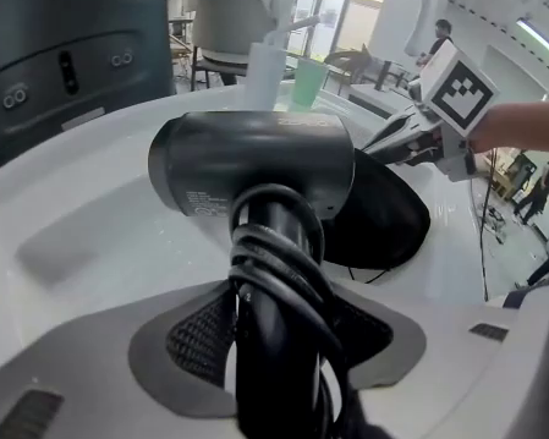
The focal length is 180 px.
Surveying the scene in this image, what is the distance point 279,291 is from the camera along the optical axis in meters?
0.084

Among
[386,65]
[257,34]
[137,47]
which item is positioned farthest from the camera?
[386,65]

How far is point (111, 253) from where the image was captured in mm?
157

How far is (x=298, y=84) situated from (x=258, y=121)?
312 millimetres

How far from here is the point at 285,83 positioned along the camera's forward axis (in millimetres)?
349

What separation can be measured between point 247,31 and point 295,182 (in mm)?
844

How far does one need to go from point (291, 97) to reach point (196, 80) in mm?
836

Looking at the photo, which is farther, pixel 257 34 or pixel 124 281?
pixel 257 34

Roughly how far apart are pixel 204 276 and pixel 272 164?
122mm

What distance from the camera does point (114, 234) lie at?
0.528 feet

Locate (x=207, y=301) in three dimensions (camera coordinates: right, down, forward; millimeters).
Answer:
(-31, 39, 82)

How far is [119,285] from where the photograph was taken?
140mm

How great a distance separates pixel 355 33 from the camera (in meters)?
2.762

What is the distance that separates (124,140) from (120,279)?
160 millimetres

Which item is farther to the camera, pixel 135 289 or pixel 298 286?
pixel 135 289

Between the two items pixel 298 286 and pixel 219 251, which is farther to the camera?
pixel 219 251

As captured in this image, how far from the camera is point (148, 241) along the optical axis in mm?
175

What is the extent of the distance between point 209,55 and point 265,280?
3.310ft

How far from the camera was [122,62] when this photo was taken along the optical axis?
234 millimetres

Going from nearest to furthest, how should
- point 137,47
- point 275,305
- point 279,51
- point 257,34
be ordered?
point 275,305 < point 279,51 < point 137,47 < point 257,34

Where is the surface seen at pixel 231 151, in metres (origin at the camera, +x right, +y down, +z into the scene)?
(-0.024, -0.038, 0.098)

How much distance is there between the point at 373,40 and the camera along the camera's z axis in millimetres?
2544

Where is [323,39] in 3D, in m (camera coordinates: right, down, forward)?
(1.288, -4.524, 3.278)
